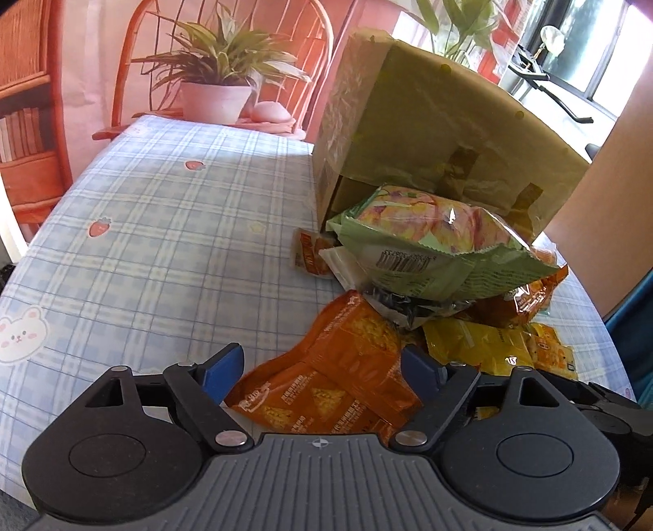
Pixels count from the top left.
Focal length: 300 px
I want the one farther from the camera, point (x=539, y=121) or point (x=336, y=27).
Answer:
Point (x=336, y=27).
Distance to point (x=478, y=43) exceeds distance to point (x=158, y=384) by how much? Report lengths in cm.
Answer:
43.2 cm.
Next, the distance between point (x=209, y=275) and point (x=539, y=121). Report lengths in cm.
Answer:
35.3 cm.
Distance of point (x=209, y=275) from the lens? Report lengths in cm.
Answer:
25.8 cm.
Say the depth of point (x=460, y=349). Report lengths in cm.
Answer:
22.4 cm.
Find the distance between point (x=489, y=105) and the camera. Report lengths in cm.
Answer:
21.0 cm.
